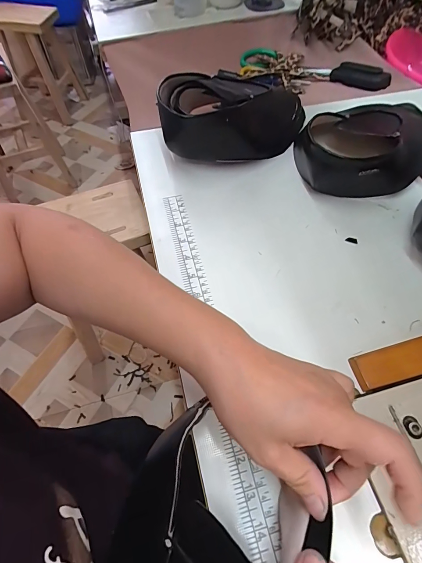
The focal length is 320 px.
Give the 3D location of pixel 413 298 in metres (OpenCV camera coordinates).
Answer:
(0.214, 0.018, 0.340)

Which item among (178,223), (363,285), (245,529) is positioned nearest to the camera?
(245,529)

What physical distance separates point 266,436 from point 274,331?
146 millimetres

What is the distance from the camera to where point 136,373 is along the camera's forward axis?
1.05 m

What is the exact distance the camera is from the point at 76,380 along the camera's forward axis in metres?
1.03

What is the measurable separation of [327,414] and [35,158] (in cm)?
153.8

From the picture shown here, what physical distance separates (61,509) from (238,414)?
11.9cm

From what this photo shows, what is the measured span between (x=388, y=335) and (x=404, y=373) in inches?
1.58

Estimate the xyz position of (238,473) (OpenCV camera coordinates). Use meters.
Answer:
(0.022, 0.154, 0.257)

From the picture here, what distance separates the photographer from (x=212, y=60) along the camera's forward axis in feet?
2.51

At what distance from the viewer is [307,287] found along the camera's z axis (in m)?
0.35

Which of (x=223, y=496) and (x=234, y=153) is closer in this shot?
(x=223, y=496)

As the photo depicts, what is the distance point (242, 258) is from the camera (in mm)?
363

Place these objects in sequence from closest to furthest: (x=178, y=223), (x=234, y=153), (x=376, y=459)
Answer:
(x=376, y=459) < (x=178, y=223) < (x=234, y=153)

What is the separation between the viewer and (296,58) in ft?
2.14

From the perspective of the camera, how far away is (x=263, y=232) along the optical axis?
0.38 meters

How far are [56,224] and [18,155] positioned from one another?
54.41 inches

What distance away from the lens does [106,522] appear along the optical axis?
259 millimetres

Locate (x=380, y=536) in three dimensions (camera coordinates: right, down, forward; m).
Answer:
(0.126, 0.189, 0.238)

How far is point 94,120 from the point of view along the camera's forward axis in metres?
1.79

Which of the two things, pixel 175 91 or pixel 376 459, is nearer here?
pixel 376 459

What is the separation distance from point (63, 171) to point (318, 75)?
47.11 inches
